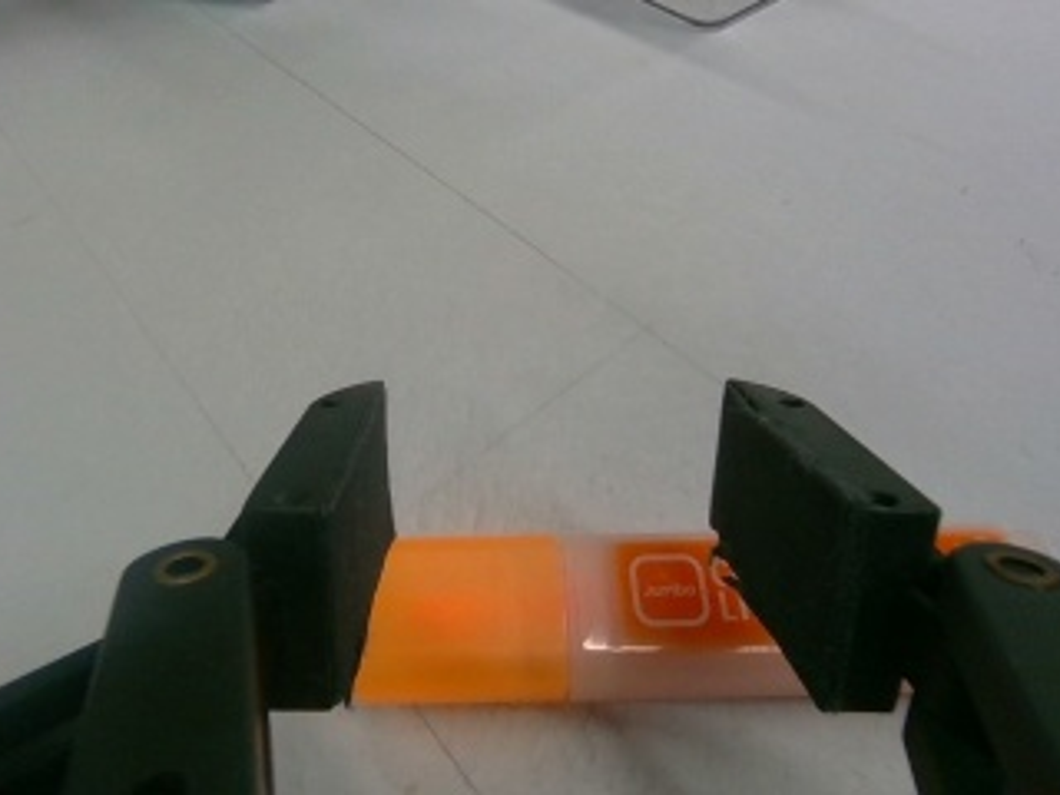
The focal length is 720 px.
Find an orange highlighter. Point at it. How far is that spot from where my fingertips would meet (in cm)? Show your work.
Where the fingertips would meet: pixel (545, 438), depth ≈ 11.2 cm
Orange highlighter: pixel (521, 621), depth ≈ 11.6 cm
Ahead = object depth − fingertip depth = 11.6 − 11.2 = 0.4 cm
Right of the fingertips ≈ -0.4 cm
Down from the fingertips ≈ 3.0 cm
Distance = √(ahead² + right² + down²) = √(0.4² + (-0.4)² + 3.0²) = 3.1 cm
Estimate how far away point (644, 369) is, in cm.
16.6
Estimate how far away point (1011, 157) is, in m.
0.20
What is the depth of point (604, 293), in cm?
18.1
